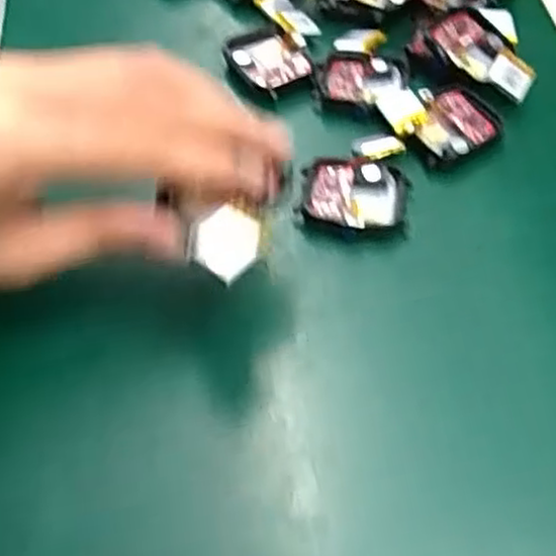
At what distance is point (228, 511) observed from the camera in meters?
0.267

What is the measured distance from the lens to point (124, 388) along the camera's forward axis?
29.5 cm

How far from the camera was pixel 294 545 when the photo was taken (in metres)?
0.261

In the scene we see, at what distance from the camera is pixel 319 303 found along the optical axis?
311 millimetres

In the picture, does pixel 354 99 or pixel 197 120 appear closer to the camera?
pixel 197 120

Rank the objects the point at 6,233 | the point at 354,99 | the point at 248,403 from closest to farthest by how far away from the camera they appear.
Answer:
1. the point at 6,233
2. the point at 248,403
3. the point at 354,99

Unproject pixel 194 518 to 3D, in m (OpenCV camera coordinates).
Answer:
(-0.026, 0.078, 0.267)

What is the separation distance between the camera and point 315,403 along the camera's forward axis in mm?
289

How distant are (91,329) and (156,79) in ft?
0.336

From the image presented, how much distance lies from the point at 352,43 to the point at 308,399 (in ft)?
0.621

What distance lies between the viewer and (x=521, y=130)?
1.185 feet

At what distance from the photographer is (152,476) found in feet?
0.905

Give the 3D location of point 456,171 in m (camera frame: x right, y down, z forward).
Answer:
(0.083, -0.050, 0.346)

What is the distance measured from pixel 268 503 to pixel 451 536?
64 millimetres

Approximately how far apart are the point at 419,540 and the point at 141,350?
0.402 ft

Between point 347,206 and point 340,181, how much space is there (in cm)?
1.6

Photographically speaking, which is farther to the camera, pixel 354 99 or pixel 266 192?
pixel 354 99

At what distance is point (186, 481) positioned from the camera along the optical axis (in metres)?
0.274

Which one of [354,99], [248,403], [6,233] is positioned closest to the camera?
[6,233]

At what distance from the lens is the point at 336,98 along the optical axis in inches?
14.34

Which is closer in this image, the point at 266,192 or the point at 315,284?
the point at 266,192

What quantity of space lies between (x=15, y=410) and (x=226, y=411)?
0.074 meters

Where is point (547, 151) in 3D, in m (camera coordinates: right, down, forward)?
(0.131, -0.062, 0.359)
